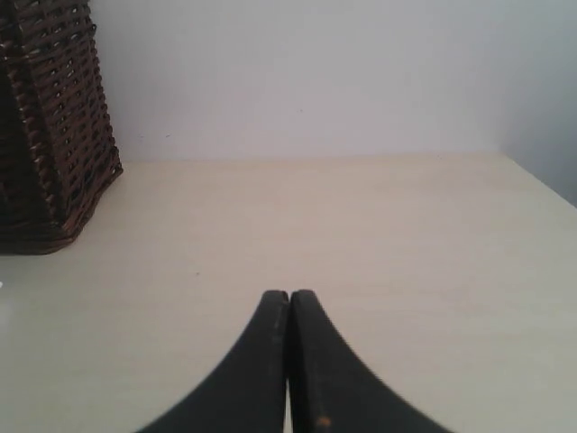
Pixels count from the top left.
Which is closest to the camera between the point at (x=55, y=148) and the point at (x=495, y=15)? point at (x=55, y=148)
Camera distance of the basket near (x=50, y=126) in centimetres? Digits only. 45.2
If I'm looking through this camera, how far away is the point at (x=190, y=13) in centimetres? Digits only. 60.3
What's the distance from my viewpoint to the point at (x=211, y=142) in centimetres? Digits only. 70.1
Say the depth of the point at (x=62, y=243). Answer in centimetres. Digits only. 48.7
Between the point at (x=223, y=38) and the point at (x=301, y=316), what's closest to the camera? point at (x=301, y=316)
